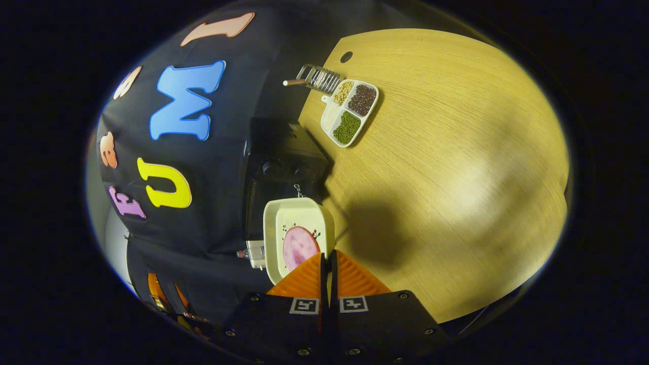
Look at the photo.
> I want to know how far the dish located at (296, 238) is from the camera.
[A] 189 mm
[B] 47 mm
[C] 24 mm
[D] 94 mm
[A] 189 mm
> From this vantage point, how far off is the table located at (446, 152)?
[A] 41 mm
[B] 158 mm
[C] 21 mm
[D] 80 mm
[B] 158 mm
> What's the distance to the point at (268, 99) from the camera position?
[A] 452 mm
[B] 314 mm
[A] 452 mm
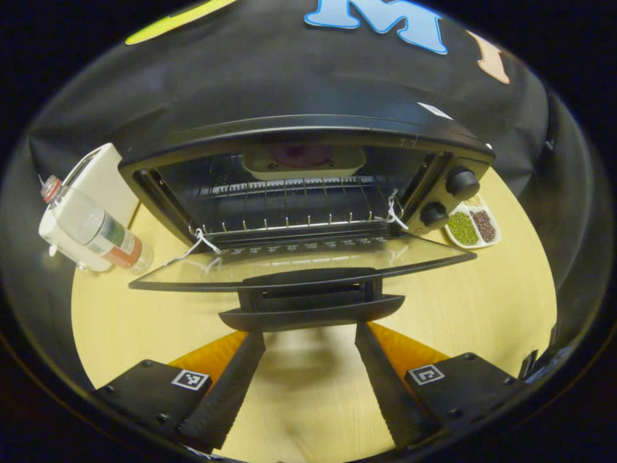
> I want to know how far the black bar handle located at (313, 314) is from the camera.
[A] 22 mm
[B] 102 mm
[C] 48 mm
[B] 102 mm
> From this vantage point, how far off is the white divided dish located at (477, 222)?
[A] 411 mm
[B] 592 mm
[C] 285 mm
[C] 285 mm
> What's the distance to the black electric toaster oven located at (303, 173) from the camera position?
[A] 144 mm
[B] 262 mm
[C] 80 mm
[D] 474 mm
[B] 262 mm
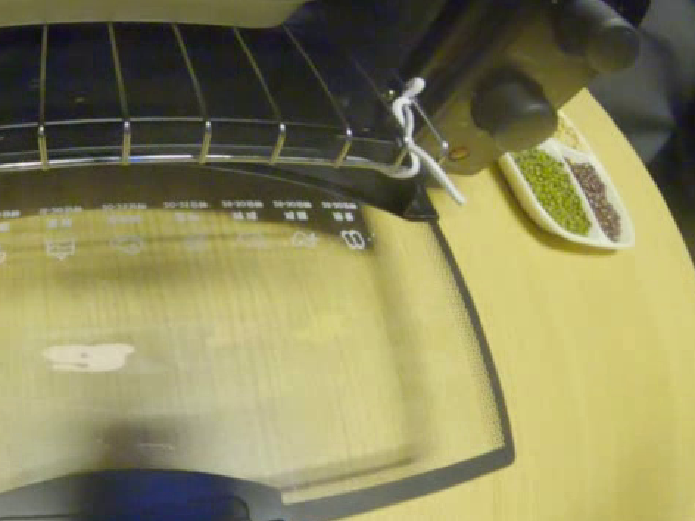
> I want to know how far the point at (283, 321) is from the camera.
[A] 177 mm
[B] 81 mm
[A] 177 mm
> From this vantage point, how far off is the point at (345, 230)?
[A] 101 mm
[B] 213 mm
[B] 213 mm
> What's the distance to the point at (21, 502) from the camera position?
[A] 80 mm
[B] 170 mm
[A] 80 mm
